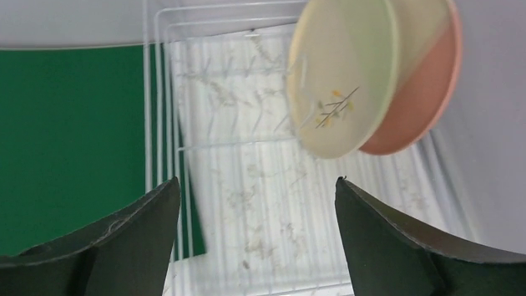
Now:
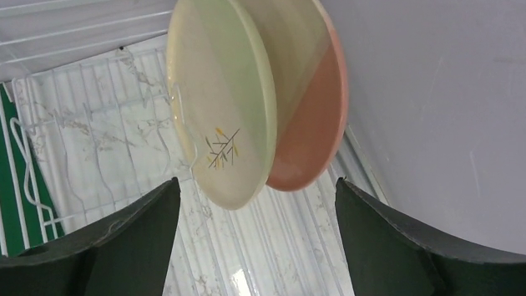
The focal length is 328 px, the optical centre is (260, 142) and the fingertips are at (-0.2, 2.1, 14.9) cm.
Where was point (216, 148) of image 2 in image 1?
[329, 108]
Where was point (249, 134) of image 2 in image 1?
[368, 89]
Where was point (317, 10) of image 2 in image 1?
out of view
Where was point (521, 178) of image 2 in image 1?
out of view
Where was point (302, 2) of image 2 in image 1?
out of view
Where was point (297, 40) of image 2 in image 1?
[418, 22]
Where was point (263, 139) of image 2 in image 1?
[383, 90]
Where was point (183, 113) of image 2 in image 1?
[304, 79]
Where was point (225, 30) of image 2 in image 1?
[361, 7]
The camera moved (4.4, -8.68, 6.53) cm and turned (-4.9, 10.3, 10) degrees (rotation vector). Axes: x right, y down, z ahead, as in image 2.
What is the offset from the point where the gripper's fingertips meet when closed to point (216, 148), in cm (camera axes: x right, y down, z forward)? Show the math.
In image 1: (329, 108)
Lens distortion: small
Corrected for the turn = (329, 108) rotated by (4.9, -10.3, -10) degrees = (261, 74)
Shift in y = 74 − 148 = -74 px
Pixels from centre = 74 − 142 = -68 px
Depth = (focal length × move down − pixels from centre × move ahead) / shift = (328 × (-8.68) − (-68) × 6.53) / (-74) = (-2847.04 − (-444.04)) / (-74) = -2403 / (-74) = 32.5 cm
Right of the camera = (x − centre x) × depth / focal length = (216 − 260) × 32.5 / 328 = -4.4 cm
Down from the camera = (y − centre y) × depth / focal length = (148 − 142) × 32.5 / 328 = 0.6 cm
Offset = (right, down, depth) − fingertips = (-4.4, 0.6, 32.5) − (-0.2, 2.1, 14.9) = (-4.2, -1.5, 17.6) cm
Between the fingers? no
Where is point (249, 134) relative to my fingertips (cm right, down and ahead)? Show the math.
In image 1: (368, 89)
Lens distortion: small
Corrected for the turn = (368, 89) rotated by (4.9, -10.3, -10) degrees = (294, 50)
Shift in y = 50 − 134 = -84 px
Pixels from centre = 50 − 142 = -92 px
Depth = (focal length × move down − pixels from centre × move ahead) / shift = (328 × (-8.68) − (-92) × 6.53) / (-84) = (-2847.04 − (-600.76)) / (-84) = -2246.28 / (-84) = 26.7 cm
Right of the camera = (x − centre x) × depth / focal length = (249 − 260) × 26.7 / 328 = -0.9 cm
Down from the camera = (y − centre y) × depth / focal length = (134 − 142) × 26.7 / 328 = -0.7 cm
Offset = (right, down, depth) − fingertips = (-0.9, -0.7, 26.7) − (-0.2, 2.1, 14.9) = (-0.7, -2.8, 11.8) cm
Between the fingers? no
